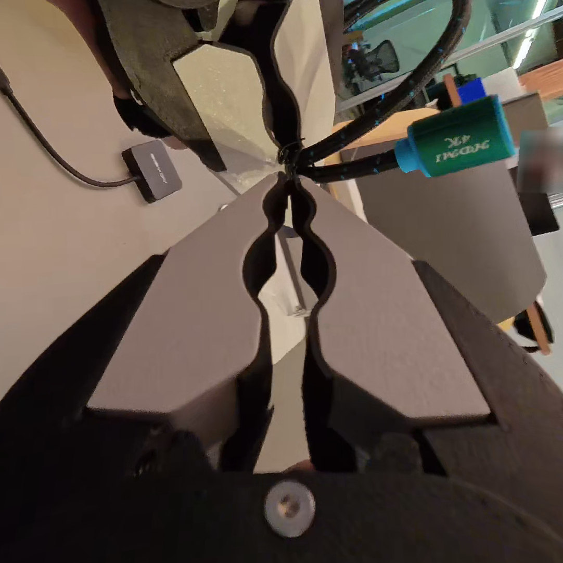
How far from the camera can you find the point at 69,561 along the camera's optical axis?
0.166ft

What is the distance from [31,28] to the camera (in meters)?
0.346

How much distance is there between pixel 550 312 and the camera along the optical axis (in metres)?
4.274

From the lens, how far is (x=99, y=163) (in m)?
0.386

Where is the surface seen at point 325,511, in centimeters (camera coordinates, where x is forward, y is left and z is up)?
(5.4, -0.5, -2.6)

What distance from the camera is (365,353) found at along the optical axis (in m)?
0.076

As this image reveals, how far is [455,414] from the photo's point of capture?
68 millimetres

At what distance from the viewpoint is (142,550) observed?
0.051 meters

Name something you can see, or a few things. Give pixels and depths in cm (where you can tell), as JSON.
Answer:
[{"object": "grey switch", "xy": [152, 169], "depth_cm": 43.4}, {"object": "twist tie", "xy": [288, 153]}]

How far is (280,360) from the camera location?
2.023 feet

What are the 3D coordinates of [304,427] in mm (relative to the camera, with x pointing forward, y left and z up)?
(627, -33, -197)
